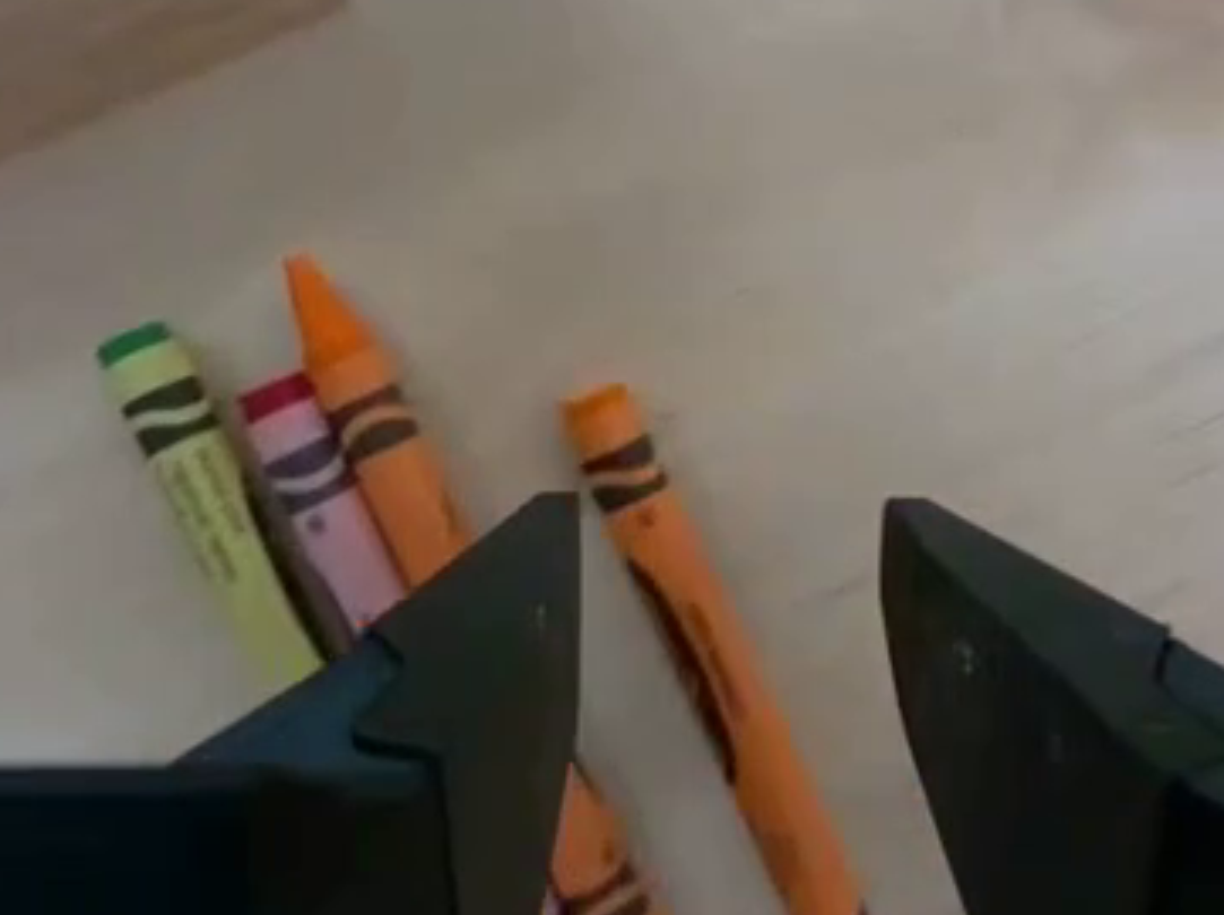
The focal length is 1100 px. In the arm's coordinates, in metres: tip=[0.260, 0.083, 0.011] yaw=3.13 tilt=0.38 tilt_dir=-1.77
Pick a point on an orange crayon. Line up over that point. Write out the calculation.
Orange crayon: pixel (632, 489)
Going straight down, the gripper lands at: (710, 518)
Error right in the picture: about -0.010 m
Error up in the picture: about 0.005 m
Picture right, in the arm's axes = (cos(yaw), sin(yaw)) = (cos(3.13), sin(3.13)) = (-1.000, 0.012)
Picture up, in the arm's axes = (-sin(yaw), cos(yaw)) = (-0.012, -1.000)
Move = error right * picture right + error up * picture up = -0.010 * (-1.000, 0.012) + 0.005 * (-0.012, -1.000) = (0.010, -0.005) m
Goal = tip + move = (0.260, 0.083) + (0.010, -0.005) = (0.270, 0.078) m
Length of the move = sqrt(0.010^2 + (-0.005)^2) = 0.011 m
Lined up before the move (within 0.02 m)? 0.011 < 0.02, so yes
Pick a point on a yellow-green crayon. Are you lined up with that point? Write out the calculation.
Yellow-green crayon: pixel (157, 388)
Going straight down, the gripper lands at: (710, 518)
Error right in the picture: about -0.062 m
Error up in the picture: about 0.016 m
Picture right, in the arm's axes = (cos(yaw), sin(yaw)) = (cos(3.13), sin(3.13)) = (-1.000, 0.012)
Picture up, in the arm's axes = (-sin(yaw), cos(yaw)) = (-0.012, -1.000)
Move = error right * picture right + error up * picture up = -0.062 * (-1.000, 0.012) + 0.016 * (-0.012, -1.000) = (0.062, -0.017) m
Goal = tip + move = (0.260, 0.083) + (0.062, -0.017) = (0.322, 0.066) m
Length of the move = sqrt(0.062^2 + (-0.017)^2) = 0.064 m
Lined up (within 0.02 m)? 0.064 >= 0.02, so no
